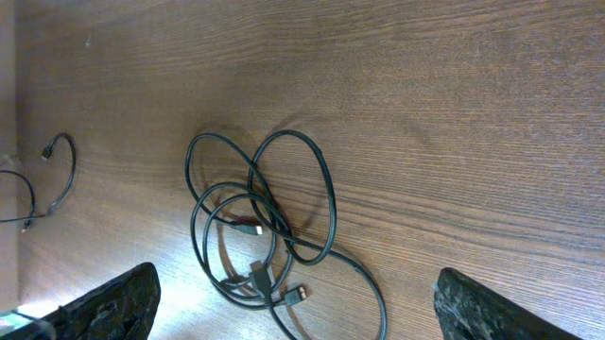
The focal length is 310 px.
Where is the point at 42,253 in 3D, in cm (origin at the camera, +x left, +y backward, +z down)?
(61.2, -72.1, 20.0)

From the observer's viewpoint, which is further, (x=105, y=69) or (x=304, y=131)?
(x=105, y=69)

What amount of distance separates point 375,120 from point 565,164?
0.144m

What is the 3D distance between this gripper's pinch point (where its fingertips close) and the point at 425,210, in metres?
0.203

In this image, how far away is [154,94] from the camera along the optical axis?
18.36 inches

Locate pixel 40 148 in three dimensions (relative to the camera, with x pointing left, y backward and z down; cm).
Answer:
(60.5, -70.7, -4.9)

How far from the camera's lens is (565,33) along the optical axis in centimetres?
21.3

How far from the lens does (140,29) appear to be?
1.584ft

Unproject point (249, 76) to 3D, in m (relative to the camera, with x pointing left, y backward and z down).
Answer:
(0.061, -0.367, -0.111)

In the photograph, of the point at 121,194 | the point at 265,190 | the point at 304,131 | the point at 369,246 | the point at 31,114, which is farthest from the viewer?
the point at 31,114

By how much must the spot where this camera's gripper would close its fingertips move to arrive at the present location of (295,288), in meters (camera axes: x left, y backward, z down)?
(0.005, -0.242, 0.096)

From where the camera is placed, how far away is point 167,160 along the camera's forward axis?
0.454 meters

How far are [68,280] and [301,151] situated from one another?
2.105 feet

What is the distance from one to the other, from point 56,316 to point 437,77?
0.278 meters

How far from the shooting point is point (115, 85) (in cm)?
52.4

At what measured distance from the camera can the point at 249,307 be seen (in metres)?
0.371

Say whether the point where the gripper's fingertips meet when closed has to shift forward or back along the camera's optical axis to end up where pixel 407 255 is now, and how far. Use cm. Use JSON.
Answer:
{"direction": "forward", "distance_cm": 18.0}

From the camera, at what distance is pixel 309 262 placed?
0.321 metres

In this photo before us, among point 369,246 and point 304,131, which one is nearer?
point 369,246

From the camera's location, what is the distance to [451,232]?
25.6cm

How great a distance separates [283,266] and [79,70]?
1.859ft

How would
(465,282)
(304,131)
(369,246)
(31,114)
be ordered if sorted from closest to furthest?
(465,282)
(369,246)
(304,131)
(31,114)

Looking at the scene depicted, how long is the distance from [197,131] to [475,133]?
13.04 inches

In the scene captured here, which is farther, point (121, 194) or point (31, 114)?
point (31, 114)

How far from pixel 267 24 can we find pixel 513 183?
0.960 ft

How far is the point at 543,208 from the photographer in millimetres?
222

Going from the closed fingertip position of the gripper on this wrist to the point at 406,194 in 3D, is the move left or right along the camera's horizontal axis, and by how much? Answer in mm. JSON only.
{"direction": "right", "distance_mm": 95}
